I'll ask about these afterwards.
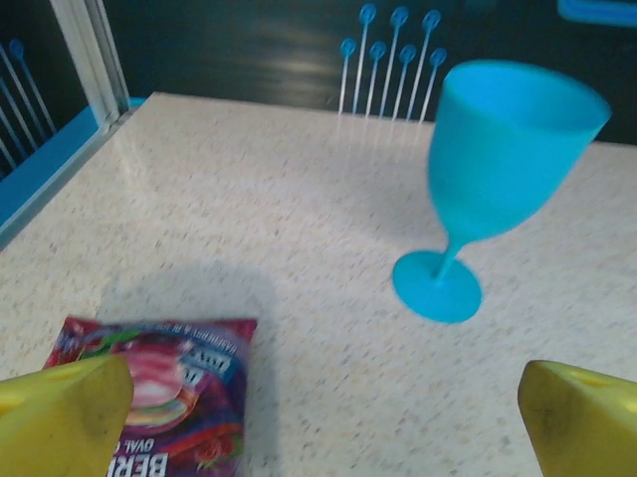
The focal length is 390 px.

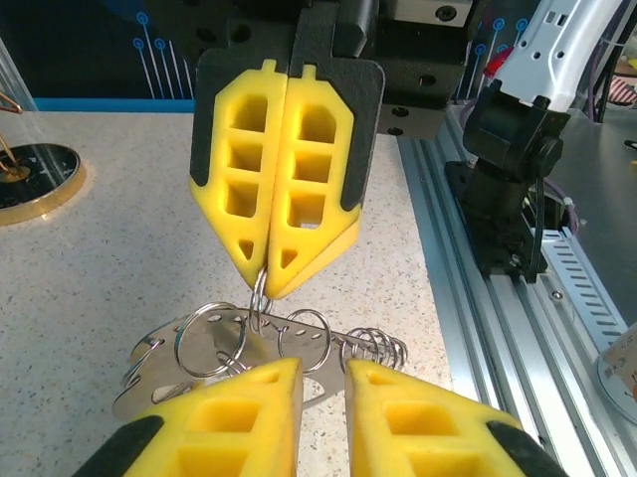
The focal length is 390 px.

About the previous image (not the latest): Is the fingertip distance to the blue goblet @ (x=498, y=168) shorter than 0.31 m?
Yes
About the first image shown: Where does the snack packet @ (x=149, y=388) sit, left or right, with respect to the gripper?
To center on the snack packet @ (x=149, y=388), the arm must translate left.
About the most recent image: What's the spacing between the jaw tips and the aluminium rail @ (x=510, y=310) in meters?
The separation between the fingertips and the aluminium rail @ (x=510, y=310) measures 0.335 m.
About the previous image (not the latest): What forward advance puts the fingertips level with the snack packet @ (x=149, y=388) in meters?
The snack packet @ (x=149, y=388) lies ahead of the gripper tips, along the gripper axis, by 0.086 m.
